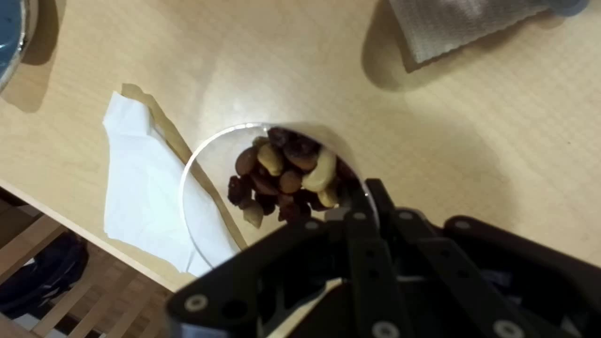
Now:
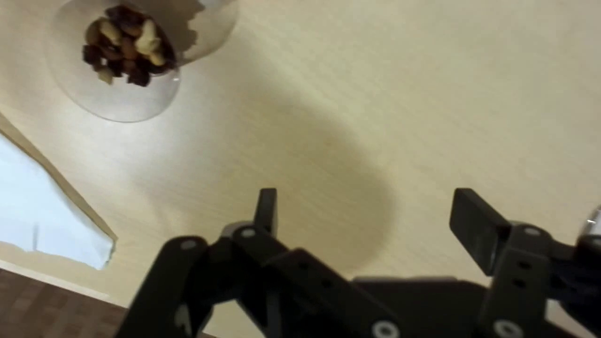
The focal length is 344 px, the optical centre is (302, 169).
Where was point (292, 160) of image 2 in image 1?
hidden
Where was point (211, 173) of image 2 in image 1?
hidden
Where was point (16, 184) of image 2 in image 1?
[186, 211]
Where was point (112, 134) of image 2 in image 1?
hidden
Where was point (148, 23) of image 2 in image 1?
moved
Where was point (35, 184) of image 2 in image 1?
[202, 214]
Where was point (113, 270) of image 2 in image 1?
hidden
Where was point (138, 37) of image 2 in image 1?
moved
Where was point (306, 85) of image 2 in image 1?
[511, 149]
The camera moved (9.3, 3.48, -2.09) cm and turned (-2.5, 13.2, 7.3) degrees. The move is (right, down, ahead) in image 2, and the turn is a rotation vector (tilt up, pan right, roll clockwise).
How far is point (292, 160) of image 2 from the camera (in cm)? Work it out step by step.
Same point in image 1: hidden, so can't triangulate
Estimated depth ≈ 37.0 cm
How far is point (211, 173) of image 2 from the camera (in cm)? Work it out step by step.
Same point in image 1: hidden, so can't triangulate
Estimated depth ≈ 37.2 cm
